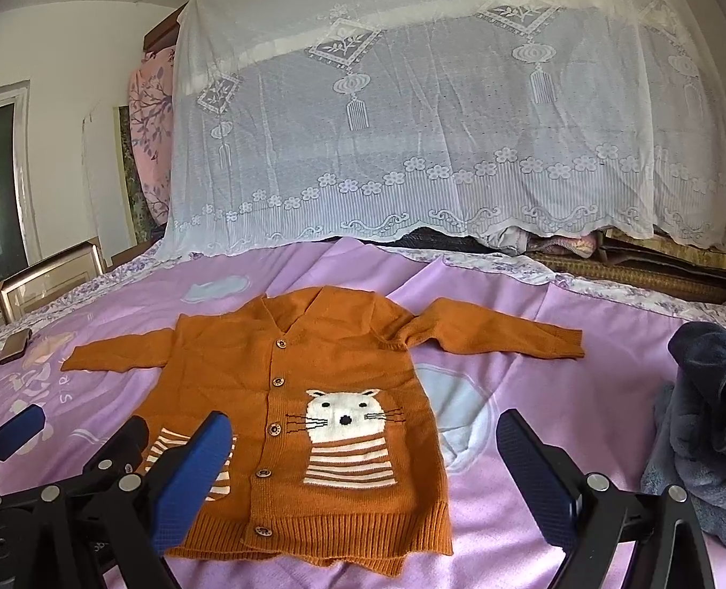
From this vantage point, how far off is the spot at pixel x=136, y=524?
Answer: 4.6 centimetres
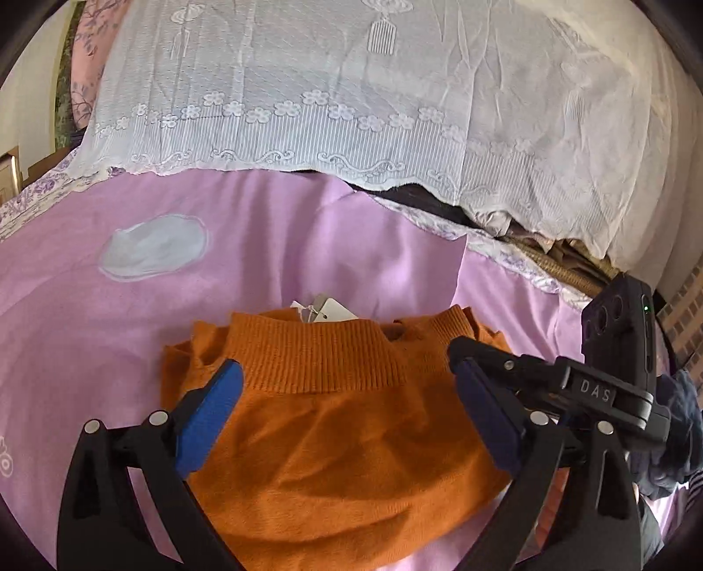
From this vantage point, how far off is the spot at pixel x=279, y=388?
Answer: 16.7 centimetres
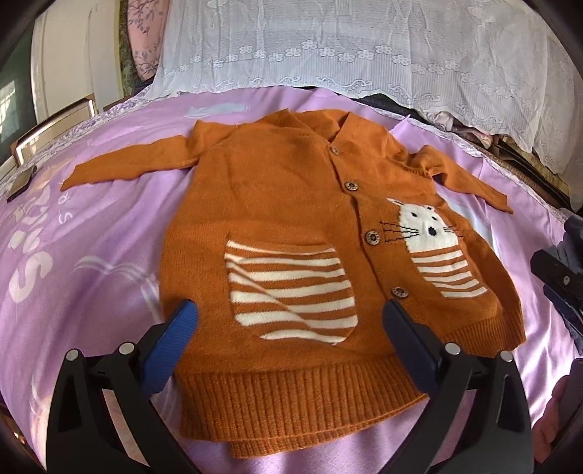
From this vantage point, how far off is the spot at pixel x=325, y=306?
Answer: 13.2 centimetres
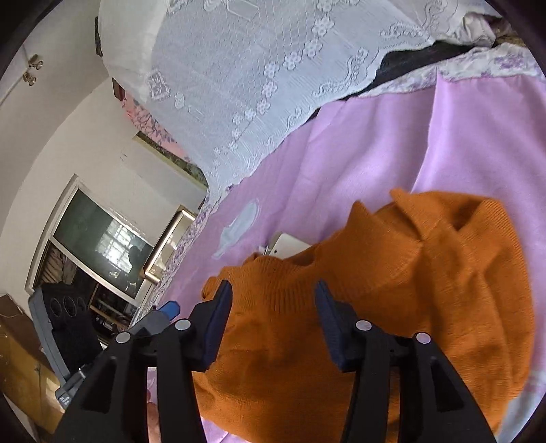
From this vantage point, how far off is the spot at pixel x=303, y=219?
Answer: 24.1 centimetres
